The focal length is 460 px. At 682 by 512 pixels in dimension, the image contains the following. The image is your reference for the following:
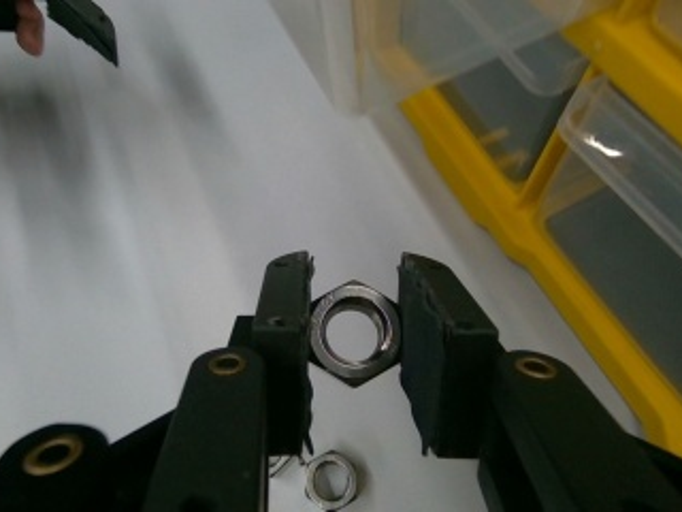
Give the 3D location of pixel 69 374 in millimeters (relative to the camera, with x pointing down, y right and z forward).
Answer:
(60, -137, 223)

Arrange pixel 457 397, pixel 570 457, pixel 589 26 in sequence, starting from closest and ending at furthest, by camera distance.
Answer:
pixel 570 457 < pixel 457 397 < pixel 589 26

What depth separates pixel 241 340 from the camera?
0.086 m

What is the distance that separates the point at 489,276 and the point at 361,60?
0.154 meters

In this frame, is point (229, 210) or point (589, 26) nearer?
point (589, 26)

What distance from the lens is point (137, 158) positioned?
0.910 ft

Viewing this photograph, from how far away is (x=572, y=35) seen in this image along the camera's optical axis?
0.457 feet

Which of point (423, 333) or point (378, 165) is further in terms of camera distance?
point (378, 165)

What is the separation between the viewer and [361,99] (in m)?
0.115

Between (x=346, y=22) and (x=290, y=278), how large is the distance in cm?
5.4

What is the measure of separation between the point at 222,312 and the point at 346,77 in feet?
0.506

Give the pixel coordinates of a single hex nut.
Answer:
(352, 329)

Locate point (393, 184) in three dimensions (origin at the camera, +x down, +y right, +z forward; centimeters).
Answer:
(-3.9, 2.8, 25.7)

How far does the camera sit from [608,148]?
141 millimetres

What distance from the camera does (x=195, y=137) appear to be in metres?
0.281

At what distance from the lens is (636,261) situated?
0.173m

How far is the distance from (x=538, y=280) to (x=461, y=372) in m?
0.161

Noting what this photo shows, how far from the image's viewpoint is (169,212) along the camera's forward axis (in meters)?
0.259
